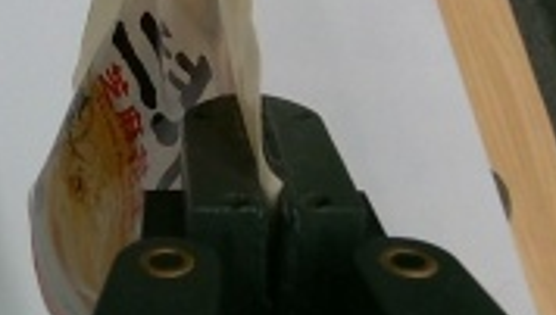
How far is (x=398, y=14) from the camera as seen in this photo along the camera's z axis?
455mm

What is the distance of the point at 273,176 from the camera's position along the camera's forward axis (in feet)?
0.287

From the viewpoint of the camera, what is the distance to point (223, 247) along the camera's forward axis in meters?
0.079

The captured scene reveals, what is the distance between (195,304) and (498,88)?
0.481m

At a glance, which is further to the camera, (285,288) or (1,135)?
(1,135)

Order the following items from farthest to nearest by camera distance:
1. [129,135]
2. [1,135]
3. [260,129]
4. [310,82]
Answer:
[310,82] > [1,135] > [129,135] > [260,129]

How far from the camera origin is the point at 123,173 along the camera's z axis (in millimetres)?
154

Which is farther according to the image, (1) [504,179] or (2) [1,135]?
(1) [504,179]

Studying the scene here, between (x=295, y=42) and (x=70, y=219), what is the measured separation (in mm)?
260

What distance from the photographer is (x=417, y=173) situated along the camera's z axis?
44.0 centimetres

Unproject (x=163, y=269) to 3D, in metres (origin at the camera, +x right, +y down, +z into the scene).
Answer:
(-0.012, 0.012, 0.070)

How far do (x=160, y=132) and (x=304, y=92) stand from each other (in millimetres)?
284

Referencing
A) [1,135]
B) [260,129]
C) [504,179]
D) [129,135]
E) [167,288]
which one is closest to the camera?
[167,288]

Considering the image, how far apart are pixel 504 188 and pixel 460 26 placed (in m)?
0.119

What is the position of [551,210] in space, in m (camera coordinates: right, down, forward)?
(0.191, 0.036, 0.515)

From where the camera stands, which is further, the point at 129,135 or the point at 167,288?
the point at 129,135

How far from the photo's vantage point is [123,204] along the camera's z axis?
0.516 ft

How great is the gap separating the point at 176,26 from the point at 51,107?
9.80 inches

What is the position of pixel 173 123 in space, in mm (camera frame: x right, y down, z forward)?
(-20, -6, 126)

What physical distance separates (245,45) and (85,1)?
0.289 m

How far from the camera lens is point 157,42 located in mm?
118

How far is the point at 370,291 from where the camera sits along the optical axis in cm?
6.9

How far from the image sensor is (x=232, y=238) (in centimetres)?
7.9
